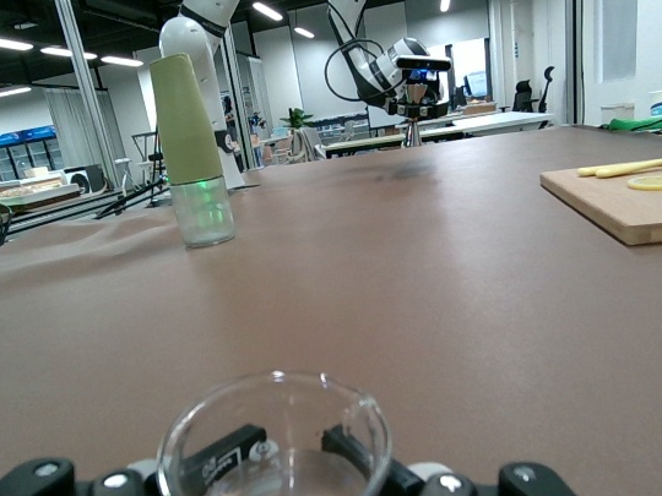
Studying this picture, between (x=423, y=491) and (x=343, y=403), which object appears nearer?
(x=423, y=491)

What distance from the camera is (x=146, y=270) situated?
0.540 m

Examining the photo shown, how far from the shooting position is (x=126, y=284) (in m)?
0.488

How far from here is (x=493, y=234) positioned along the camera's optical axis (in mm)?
467

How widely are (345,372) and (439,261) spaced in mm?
191

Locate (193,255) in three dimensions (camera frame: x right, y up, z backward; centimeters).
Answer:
(-16.7, -0.9, -57.5)

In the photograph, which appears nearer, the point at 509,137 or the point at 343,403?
the point at 343,403

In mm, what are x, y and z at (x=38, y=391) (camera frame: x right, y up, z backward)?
(-176, -86, -281)

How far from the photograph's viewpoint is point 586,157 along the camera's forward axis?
85.6 cm

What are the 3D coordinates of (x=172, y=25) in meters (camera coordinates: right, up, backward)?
(-0.327, 0.460, -0.984)

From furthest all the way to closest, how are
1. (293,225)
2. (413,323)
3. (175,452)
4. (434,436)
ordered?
(293,225)
(413,323)
(434,436)
(175,452)

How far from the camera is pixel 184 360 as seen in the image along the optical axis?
0.294 metres

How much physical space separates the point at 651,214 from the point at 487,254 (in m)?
0.136

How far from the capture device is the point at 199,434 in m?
0.140

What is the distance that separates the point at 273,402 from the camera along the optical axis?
157 millimetres

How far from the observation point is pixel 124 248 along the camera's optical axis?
681 millimetres

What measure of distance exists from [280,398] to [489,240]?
0.337m

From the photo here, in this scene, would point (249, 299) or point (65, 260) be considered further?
point (65, 260)

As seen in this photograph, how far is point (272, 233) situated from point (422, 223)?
0.646 ft

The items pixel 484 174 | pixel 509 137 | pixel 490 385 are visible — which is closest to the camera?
pixel 490 385

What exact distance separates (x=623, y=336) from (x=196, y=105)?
0.523 m

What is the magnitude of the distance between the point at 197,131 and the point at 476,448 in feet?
1.707

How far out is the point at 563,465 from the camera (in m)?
0.163
